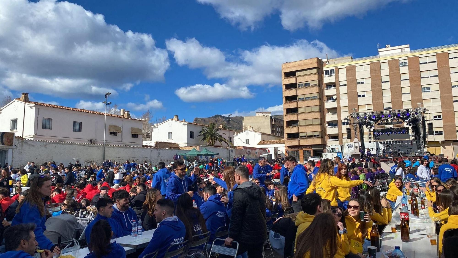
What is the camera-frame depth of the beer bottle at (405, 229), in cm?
380.1
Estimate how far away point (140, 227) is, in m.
4.648
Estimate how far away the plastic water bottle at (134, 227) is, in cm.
460.2
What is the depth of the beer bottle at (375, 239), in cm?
339.1
